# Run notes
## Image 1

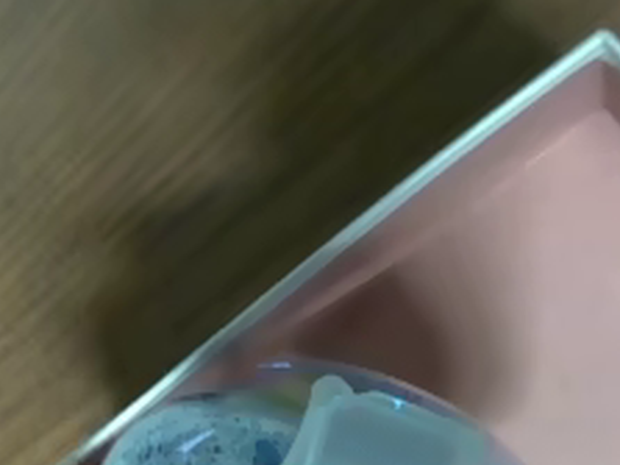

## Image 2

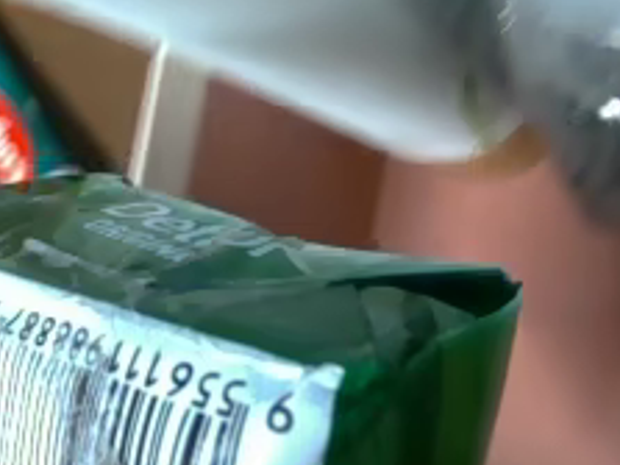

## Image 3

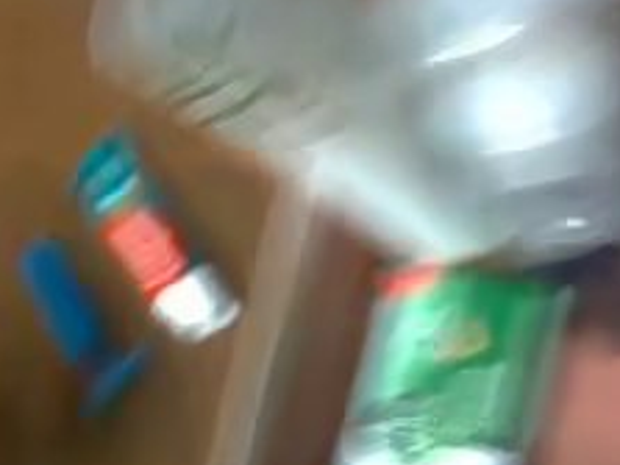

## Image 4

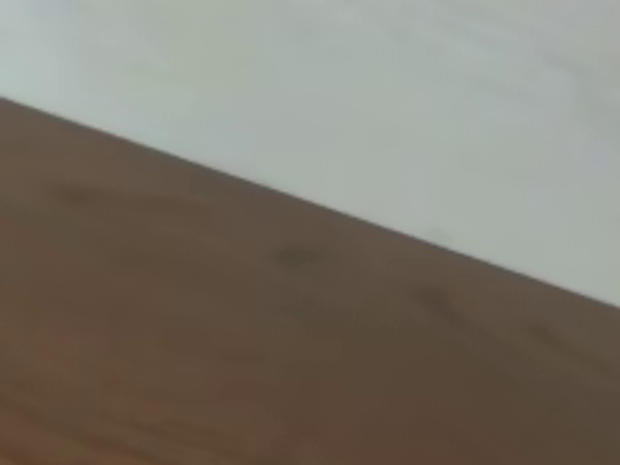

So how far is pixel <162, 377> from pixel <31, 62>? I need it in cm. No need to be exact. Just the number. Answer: 29
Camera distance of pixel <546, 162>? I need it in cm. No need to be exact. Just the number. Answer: 60
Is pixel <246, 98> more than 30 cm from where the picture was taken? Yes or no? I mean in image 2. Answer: No.
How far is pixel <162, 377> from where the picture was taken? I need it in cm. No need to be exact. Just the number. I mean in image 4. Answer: 40
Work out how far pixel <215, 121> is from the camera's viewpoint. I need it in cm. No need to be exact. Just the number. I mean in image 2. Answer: 17
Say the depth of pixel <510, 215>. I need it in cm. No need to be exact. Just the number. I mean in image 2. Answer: 22
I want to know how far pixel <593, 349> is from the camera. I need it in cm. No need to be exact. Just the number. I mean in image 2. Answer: 20
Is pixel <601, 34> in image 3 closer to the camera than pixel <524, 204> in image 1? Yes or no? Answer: Yes.
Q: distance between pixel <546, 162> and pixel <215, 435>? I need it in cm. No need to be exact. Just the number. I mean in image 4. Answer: 32
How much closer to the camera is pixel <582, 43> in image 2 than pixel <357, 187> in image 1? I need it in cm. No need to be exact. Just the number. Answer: 18
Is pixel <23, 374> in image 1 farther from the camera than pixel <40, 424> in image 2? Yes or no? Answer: Yes.
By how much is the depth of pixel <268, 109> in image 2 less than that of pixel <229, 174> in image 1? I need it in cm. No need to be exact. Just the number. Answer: 12
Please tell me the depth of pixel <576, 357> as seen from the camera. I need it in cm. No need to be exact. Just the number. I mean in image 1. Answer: 26
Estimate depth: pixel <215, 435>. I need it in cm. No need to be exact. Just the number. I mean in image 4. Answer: 38
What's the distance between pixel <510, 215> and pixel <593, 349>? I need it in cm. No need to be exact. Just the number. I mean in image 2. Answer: 4
